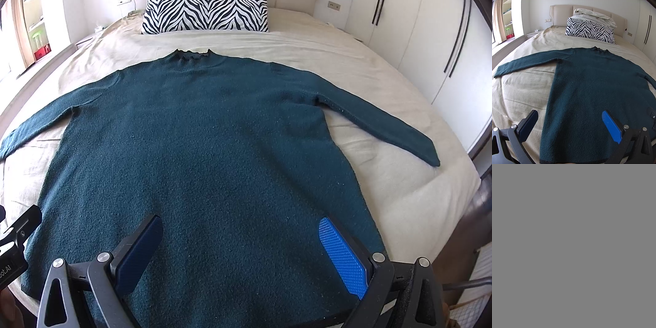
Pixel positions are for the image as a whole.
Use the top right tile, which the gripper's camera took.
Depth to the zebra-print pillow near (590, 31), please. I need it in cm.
approximately 69.6 centimetres
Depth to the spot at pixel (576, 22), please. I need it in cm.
approximately 67.3 centimetres
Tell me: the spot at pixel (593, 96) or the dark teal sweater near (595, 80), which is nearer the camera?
the spot at pixel (593, 96)
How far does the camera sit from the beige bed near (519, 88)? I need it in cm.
approximately 20.6 centimetres
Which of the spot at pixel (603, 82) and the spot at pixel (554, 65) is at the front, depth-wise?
the spot at pixel (603, 82)
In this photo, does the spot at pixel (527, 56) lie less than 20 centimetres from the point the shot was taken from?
no
